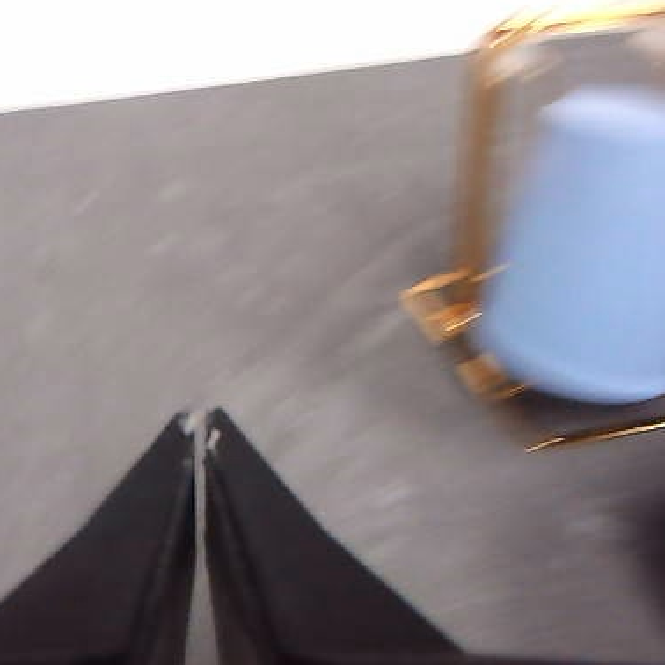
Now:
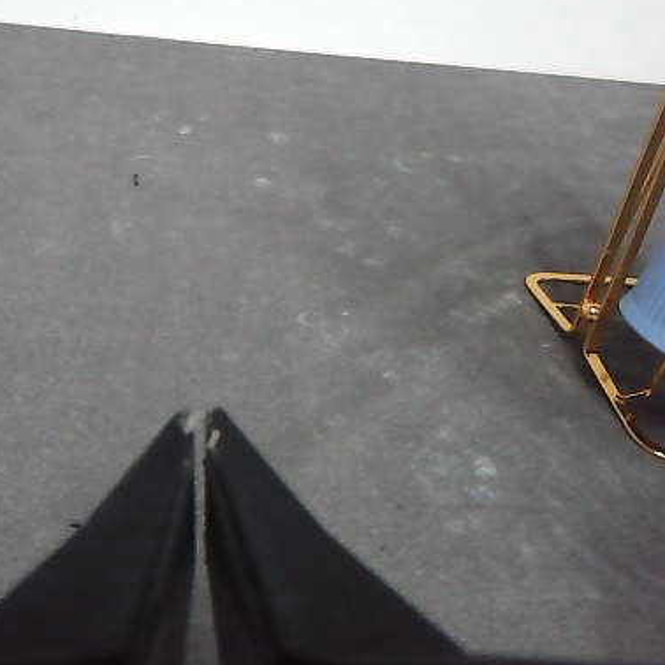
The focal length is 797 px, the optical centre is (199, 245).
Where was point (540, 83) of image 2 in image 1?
[403, 75]
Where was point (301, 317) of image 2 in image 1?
[218, 377]
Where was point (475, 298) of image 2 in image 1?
[368, 320]
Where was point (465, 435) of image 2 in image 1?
[373, 460]
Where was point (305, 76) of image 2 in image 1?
[188, 118]
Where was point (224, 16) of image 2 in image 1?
[101, 75]
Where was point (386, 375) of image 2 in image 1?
[299, 419]
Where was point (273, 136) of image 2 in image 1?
[167, 191]
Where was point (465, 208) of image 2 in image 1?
[349, 227]
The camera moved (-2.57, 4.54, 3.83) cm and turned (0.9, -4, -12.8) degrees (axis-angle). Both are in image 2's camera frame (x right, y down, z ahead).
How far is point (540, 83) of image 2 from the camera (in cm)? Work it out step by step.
In image 1: (403, 75)
Lens distortion: small
Without the rotation = (403, 75) rotated by (-0.9, 4, 12.8) degrees = (495, 141)
Shift in y = 141 - 83 = 58 px
Pixels from centre = 141 - 245 = -104 px
Depth = (focal length * move down - pixels from centre * move ahead) / shift = (797 * 4.54 - (-104) * 3.83) / 58 = (3618.38 - (-398.32)) / 58 = 4016.7 / 58 = 69.3 cm
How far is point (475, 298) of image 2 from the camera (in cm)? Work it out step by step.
In image 1: (368, 320)
Lens distortion: small
Without the rotation = (368, 320) rotated by (-0.9, 4, 12.8) degrees = (404, 376)
Shift in y = 376 - 298 = 78 px
Pixels from centre = 376 - 245 = 131 px
Depth = (focal length * move down - pixels from centre * move ahead) / shift = (797 * 4.54 - 131 * 3.83) / 78 = (3618.38 - 501.73) / 78 = 3116.65 / 78 = 40.0 cm
